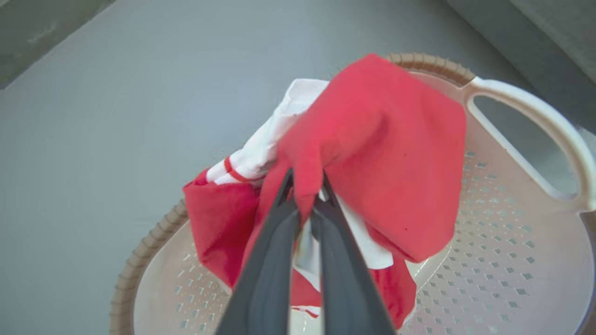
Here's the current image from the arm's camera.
Q: distance the spot at 212,70 and the basket @ 512,260
No need to be exact.
A: 37 centimetres
Q: Which is at less depth: the spot at 65,89 or the spot at 478,123?
A: the spot at 478,123
Q: How far away does the basket @ 512,260 sit from the point where this was shot? No need to be exact.
A: 17 centimetres
Q: Let me know the depth of the spot at 191,137. No need to be exact.
A: 28 centimetres
Q: Distance between the spot at 191,137 and the spot at 470,211 please
No need to be exact.
A: 31 centimetres
Q: Tell me the distance from the viewpoint to the spot at 212,70. No need to be exact.
A: 30 centimetres
